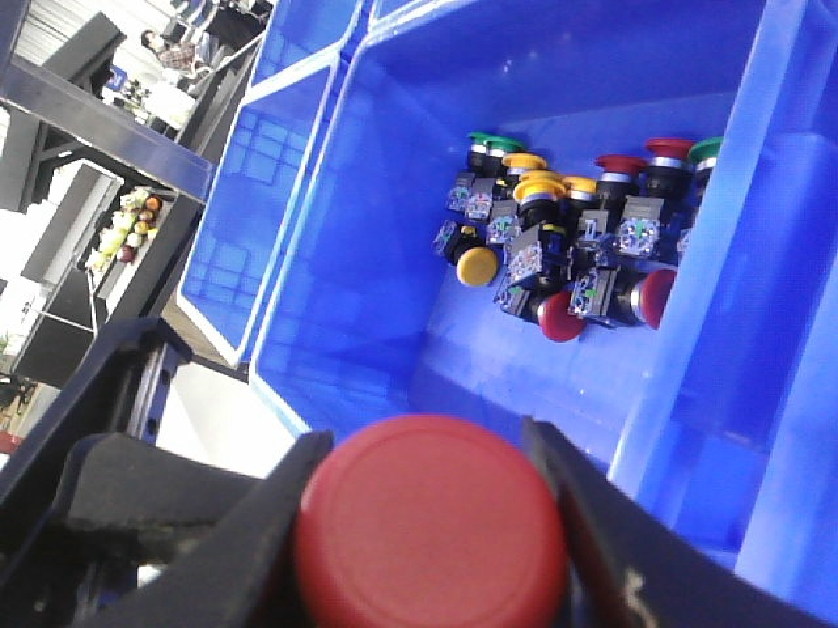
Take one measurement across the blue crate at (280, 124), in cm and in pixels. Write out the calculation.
Actual span ≈ 32.7 cm
Edges: (208, 337), (301, 63)
Span in the image = √((301 − 208)² + (337 − 63)²) = 289 px
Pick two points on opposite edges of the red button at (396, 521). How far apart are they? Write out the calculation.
Actual span ≈ 3.4 cm
Edges: (297, 521), (559, 521)
Span in the image = 559 − 297 = 262 px
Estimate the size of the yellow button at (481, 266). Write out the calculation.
Actual span ≈ 3.6 cm
Edges: (457, 266), (498, 266)
Span in the image = 498 − 457 = 41 px
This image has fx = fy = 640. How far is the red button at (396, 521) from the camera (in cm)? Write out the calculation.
Distance from the camera = focal length × actual span ÷ span in the image = 640 × 3.4 ÷ 262 = 8.3 cm
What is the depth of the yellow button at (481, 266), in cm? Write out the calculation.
Distance from the camera = focal length × actual span ÷ span in the image = 640 × 3.6 ÷ 41 = 56.2 cm
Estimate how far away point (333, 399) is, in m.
0.558
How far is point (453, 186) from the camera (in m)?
0.624
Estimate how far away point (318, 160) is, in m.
0.569
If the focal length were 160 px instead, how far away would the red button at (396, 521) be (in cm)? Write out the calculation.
Distance from the camera = focal length × actual span ÷ span in the image = 160 × 3.4 ÷ 262 = 2.1 cm
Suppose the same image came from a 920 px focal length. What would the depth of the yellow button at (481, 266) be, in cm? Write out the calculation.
Distance from the camera = focal length × actual span ÷ span in the image = 920 × 3.6 ÷ 41 = 80.8 cm
